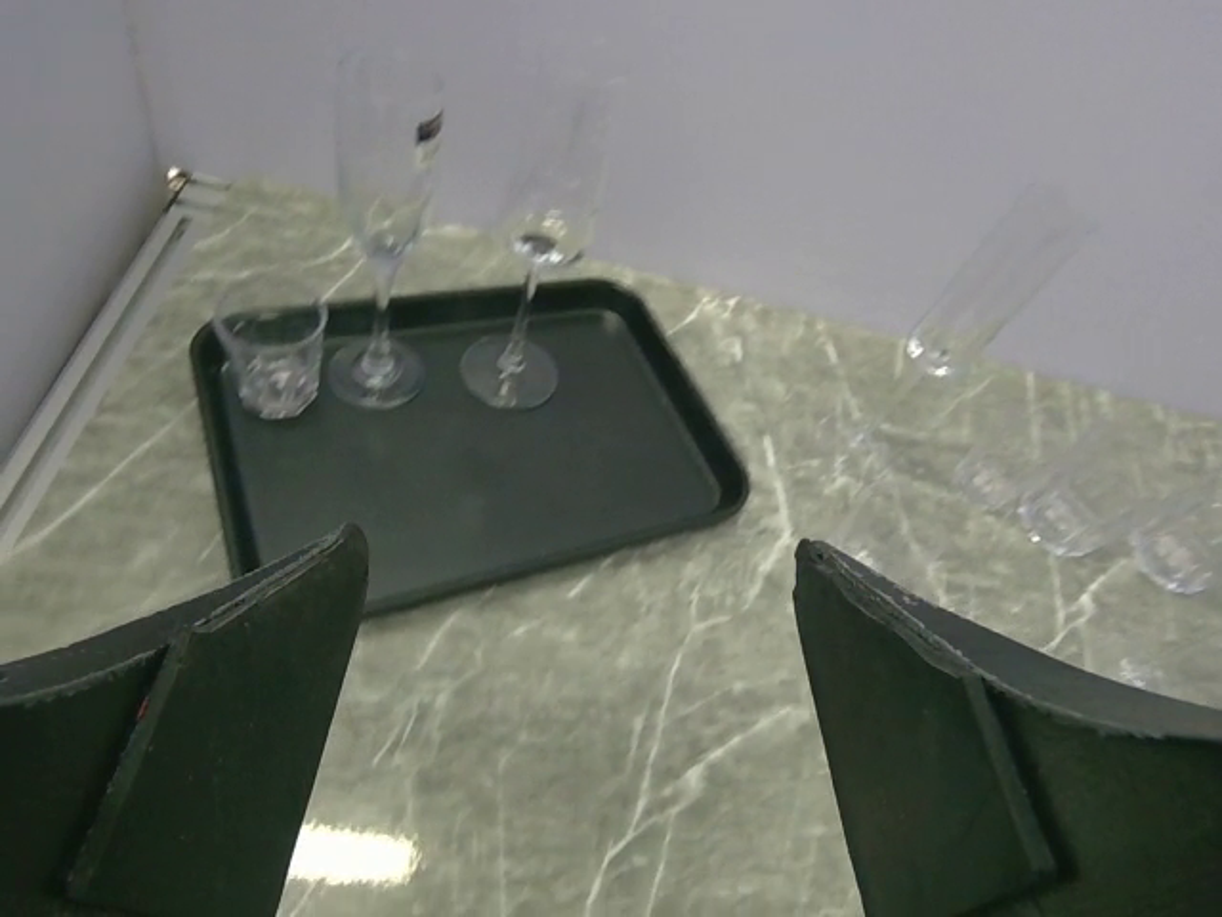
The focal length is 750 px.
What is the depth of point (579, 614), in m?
0.471
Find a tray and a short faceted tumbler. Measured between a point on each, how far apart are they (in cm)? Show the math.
Tray: at (468, 495), depth ≈ 49.8 cm
Short faceted tumbler: at (270, 319), depth ≈ 48.9 cm
Difference in the image plane ≈ 17.4 cm
Depth difference = 49.8 - 48.9 = 0.9 cm
Total distance = sqrt(difference in the image plane^2 + depth difference^2) = sqrt(17.4^2 + 0.9^2) = 17.4 cm
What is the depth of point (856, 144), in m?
0.590
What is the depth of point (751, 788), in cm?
43.5
